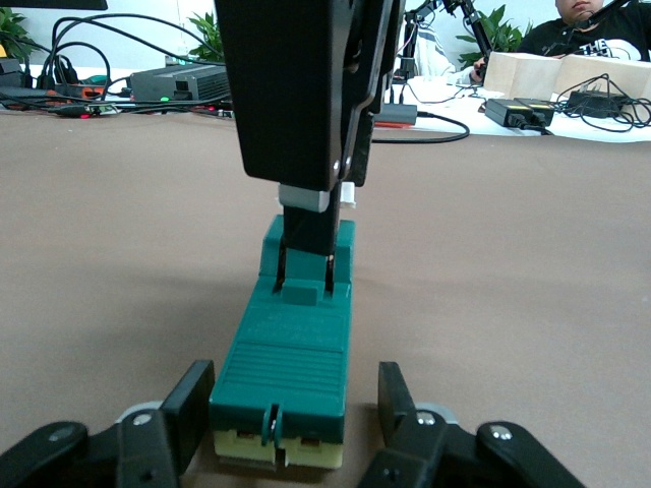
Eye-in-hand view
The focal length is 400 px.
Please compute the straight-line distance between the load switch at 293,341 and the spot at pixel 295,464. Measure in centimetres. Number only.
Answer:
4.1
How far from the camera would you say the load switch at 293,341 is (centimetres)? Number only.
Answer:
14.7
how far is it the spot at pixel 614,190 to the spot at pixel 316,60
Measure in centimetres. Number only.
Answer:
39.7
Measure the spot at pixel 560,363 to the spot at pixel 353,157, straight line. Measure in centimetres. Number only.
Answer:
13.9
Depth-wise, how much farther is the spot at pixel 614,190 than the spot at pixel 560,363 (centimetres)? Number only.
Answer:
20.5
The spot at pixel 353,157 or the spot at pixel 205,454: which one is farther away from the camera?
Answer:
spot at pixel 353,157
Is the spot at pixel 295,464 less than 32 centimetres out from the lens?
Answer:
yes
